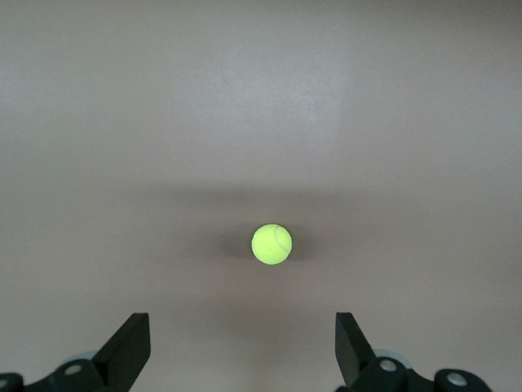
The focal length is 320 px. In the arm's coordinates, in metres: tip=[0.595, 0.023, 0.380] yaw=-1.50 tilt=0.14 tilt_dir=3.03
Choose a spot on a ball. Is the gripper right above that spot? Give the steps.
Ball: pixel (271, 240)
Spot straight below the gripper: (263, 186)
Offset right in the image ~ 0.013 m
Offset up in the image ~ -0.069 m
Image right, in the arm's axes = (cos(yaw), sin(yaw)) = (cos(-1.50), sin(-1.50)) = (0.071, -0.997)
Image up, in the arm's axes = (-sin(yaw), cos(yaw)) = (0.997, 0.071)
Move = offset right * image right + offset up * image up = 0.013 * (0.071, -0.997) + (-0.069) * (0.997, 0.071) = (-0.068, -0.018) m
Target = tip + move = (0.595, 0.023) + (-0.068, -0.018) = (0.527, 0.005) m
Distance to move = sqrt((-0.068)**2 + (-0.018)**2) = 0.070 m
Lined up (within 0.02 m)? 0.070 >= 0.02, so no
